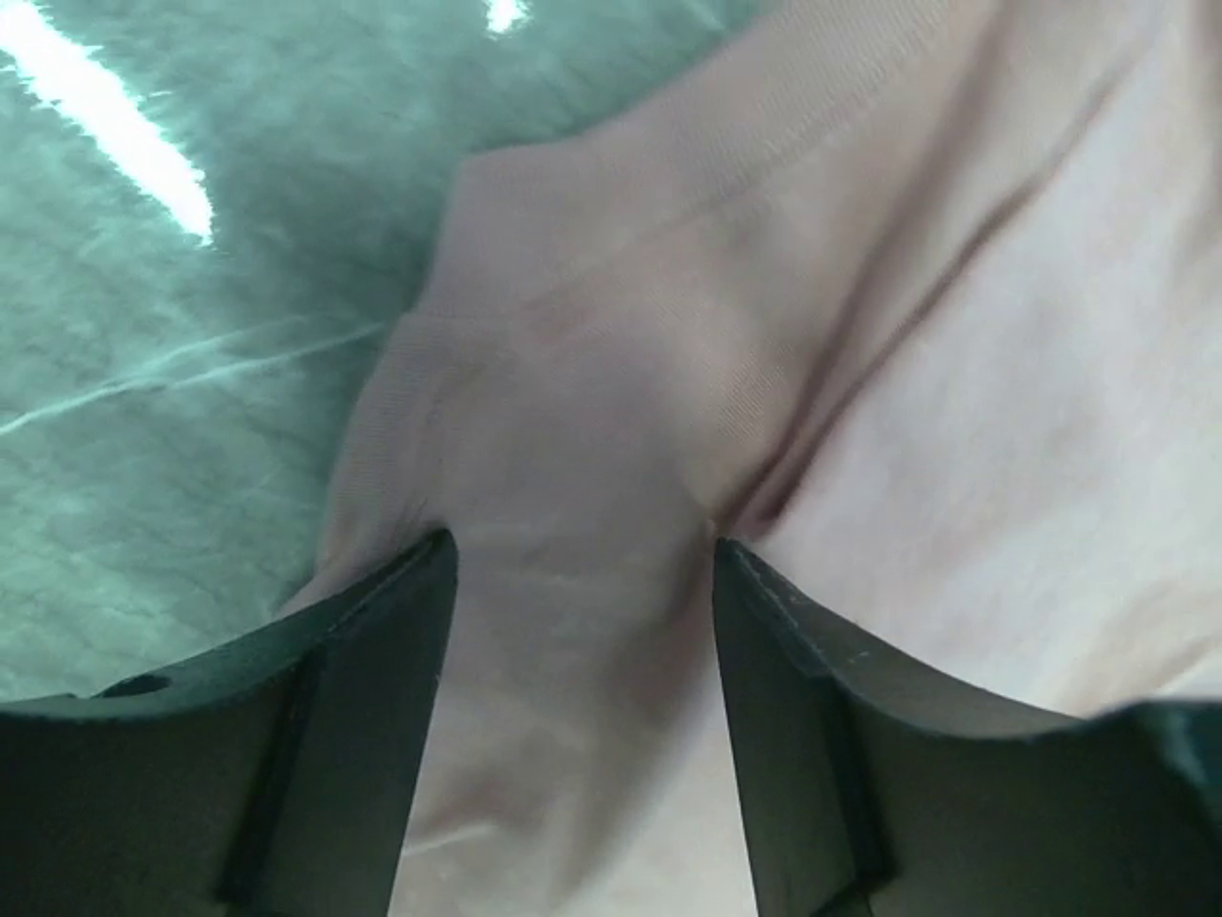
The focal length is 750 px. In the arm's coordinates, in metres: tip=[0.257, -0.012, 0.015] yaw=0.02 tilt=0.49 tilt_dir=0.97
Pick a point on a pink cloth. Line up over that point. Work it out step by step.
Pink cloth: at (860, 306)
Where the gripper would land: (569, 533)
Error right in the picture ~ 0.059 m
Error up in the picture ~ 0.045 m
Picture right, in the arm's axes = (cos(yaw), sin(yaw)) = (cos(0.02), sin(0.02)) = (1.000, 0.020)
Picture up, in the arm's axes = (-sin(yaw), cos(yaw)) = (-0.020, 1.000)
Move = error right * picture right + error up * picture up = 0.059 * (1.000, 0.020) + 0.045 * (-0.020, 1.000) = (0.058, 0.046) m
Goal = tip + move = (0.257, -0.012) + (0.058, 0.046) = (0.315, 0.034) m
Length of the move = sqrt(0.058**2 + 0.046**2) = 0.074 m
Lined up before the move (within 0.02 m)? 0.074 >= 0.02, so no
